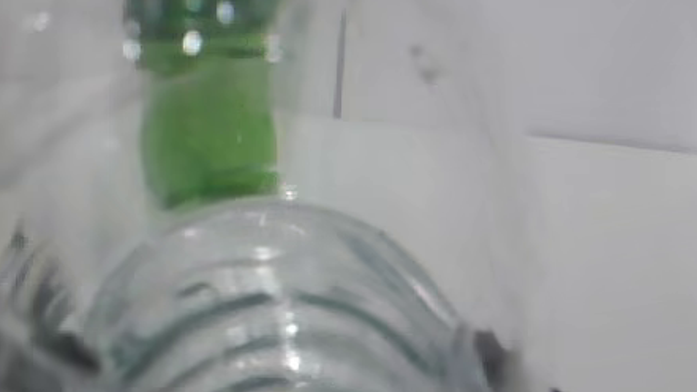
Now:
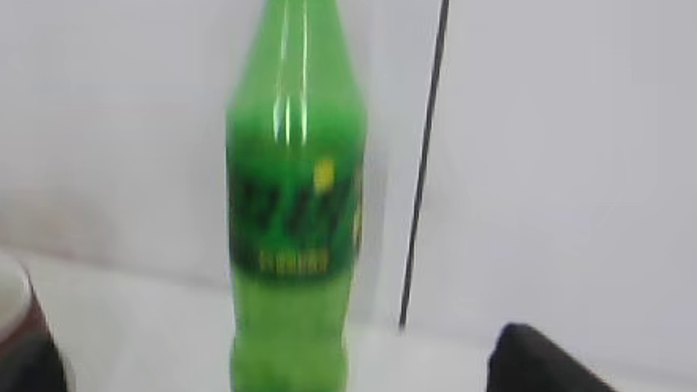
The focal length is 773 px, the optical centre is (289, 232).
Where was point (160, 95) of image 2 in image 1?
out of view
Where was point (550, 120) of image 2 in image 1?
out of view
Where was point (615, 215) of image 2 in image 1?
out of view
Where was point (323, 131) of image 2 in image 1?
out of view
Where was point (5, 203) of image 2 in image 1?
out of view
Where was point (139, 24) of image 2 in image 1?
out of view
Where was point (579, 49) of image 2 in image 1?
out of view
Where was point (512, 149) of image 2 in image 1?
out of view
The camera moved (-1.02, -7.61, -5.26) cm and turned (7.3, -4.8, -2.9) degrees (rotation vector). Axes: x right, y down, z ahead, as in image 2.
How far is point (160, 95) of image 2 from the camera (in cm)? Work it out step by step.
Match in image 1: out of view, so can't triangulate
Estimated depth ≈ 48.1 cm
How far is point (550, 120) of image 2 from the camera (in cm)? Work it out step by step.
Match in image 1: out of view, so can't triangulate
Estimated depth ≈ 40.2 cm
